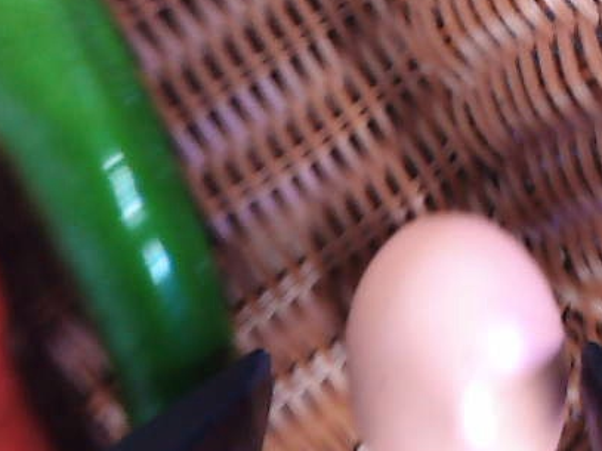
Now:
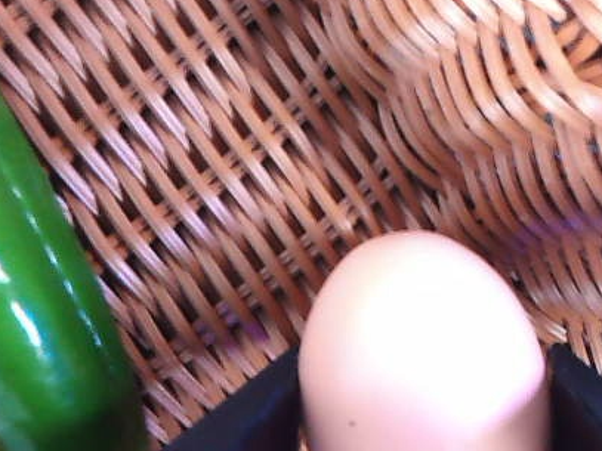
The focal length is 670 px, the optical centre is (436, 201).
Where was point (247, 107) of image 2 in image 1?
[340, 89]
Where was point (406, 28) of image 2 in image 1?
[489, 26]
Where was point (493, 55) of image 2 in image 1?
[567, 51]
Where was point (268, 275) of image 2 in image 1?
[347, 240]
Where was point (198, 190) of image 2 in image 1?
[293, 160]
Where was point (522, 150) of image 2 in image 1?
[584, 137]
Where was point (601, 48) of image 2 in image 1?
out of view
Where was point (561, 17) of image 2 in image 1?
out of view
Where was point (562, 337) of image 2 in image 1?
out of view
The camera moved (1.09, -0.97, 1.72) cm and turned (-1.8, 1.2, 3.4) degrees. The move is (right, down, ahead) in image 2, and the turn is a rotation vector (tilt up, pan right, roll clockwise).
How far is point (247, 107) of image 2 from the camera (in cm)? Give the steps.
Same point in image 1: (340, 89)
Lens distortion: small
Without the rotation = (340, 89) rotated by (1.8, -1.2, -3.4) degrees = (318, 73)
Shift in x = 318 - 247 = 71 px
Pixels from centre = 318 - 436 = -118 px
Depth = (focal length * move right - pixels from centre * move ahead) / shift = (670 * 1.09 - (-118) * 1.72) / 71 = (730.3 - (-202.96)) / 71 = 933.26 / 71 = 13.1 cm
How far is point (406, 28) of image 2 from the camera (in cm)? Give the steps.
Same point in image 1: (489, 26)
Lens distortion: small
Without the rotation = (489, 26) rotated by (1.8, -1.2, -3.4) degrees = (464, 1)
Shift in x = 464 - 406 = 58 px
Pixels from centre = 464 - 436 = 28 px
Depth = (focal length * move right - pixels from centre * move ahead) / shift = (670 * 1.09 - 28 * 1.72) / 58 = (730.3 - 48.16) / 58 = 682.14 / 58 = 11.8 cm
